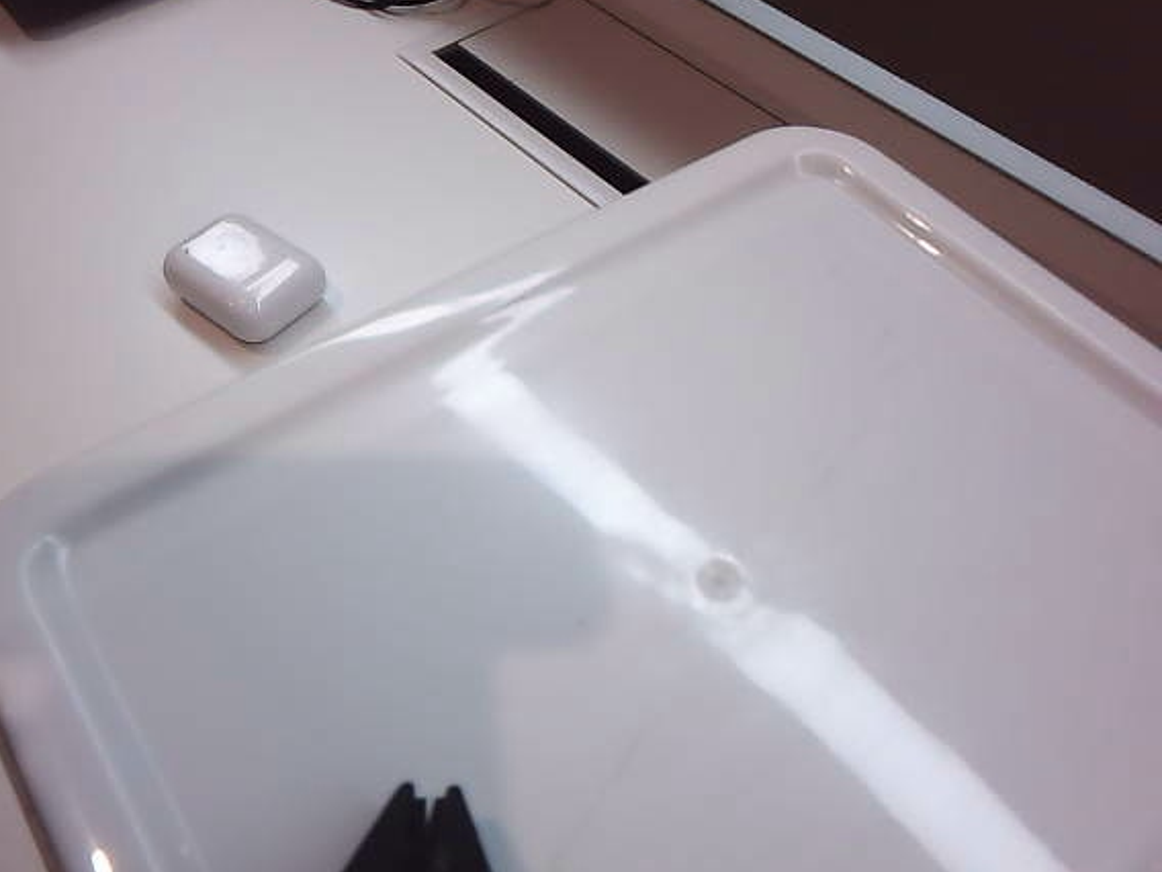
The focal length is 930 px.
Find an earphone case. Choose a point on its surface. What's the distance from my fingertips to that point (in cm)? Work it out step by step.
Where the fingertips would meet: at (432, 826), depth ≈ 9.6 cm
Earphone case: at (246, 277), depth ≈ 34.7 cm
Forward = object depth - fingertip depth = 34.7 - 9.6 = 25.1 cm
Right of the fingertips ≈ -9.3 cm
Down from the fingertips ≈ -10.6 cm
Total distance = √(forward² + right² + down²) = √(25.1² + (-9.3)² + (-10.6)²) = 28.8 cm
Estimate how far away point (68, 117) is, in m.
0.43
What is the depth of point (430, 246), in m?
0.39
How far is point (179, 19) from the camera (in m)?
0.47
